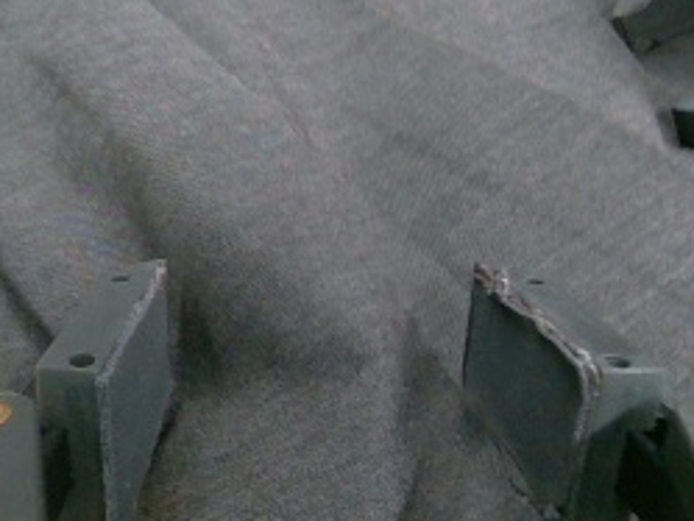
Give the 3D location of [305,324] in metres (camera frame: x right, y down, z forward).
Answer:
(-0.008, 0.011, 0.108)

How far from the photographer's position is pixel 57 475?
0.06m

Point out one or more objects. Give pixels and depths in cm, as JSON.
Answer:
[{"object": "grey cloth", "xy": [349, 165], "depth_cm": 16.2}]

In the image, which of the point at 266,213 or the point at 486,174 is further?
the point at 486,174

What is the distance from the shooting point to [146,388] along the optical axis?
0.08 metres

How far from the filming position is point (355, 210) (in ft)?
0.47

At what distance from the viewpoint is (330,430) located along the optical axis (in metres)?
0.10

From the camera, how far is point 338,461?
95 millimetres

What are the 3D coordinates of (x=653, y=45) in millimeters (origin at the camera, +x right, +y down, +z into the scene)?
(105, -74, 226)

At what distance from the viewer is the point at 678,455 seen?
0.07 meters

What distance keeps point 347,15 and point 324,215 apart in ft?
0.30

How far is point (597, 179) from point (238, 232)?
10.5 cm

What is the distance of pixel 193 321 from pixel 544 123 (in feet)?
0.39

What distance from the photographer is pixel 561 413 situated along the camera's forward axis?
79 millimetres

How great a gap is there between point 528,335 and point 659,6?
180mm

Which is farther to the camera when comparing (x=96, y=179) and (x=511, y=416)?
(x=96, y=179)

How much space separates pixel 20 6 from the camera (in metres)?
0.16

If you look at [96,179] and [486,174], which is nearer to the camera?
[96,179]
